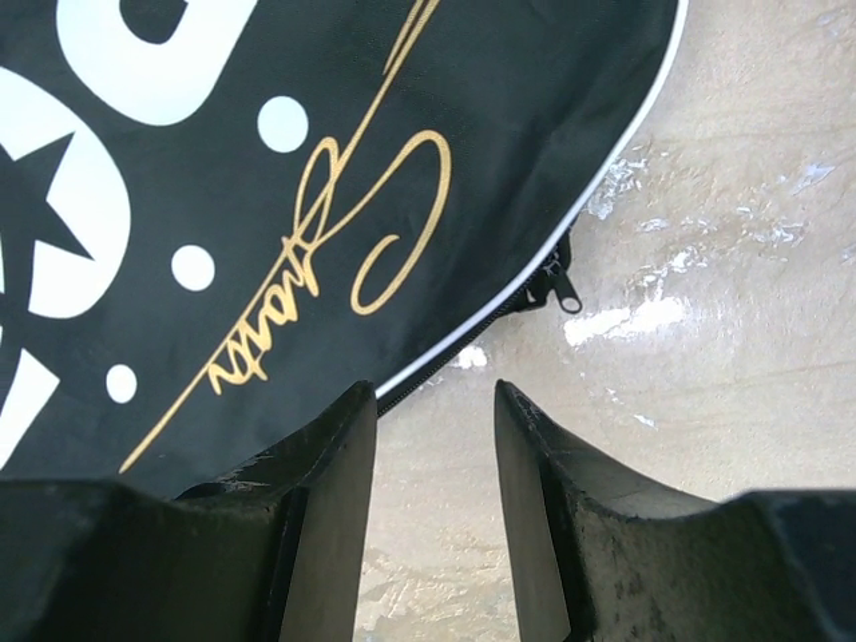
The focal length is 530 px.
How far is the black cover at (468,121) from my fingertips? 9.6 cm.
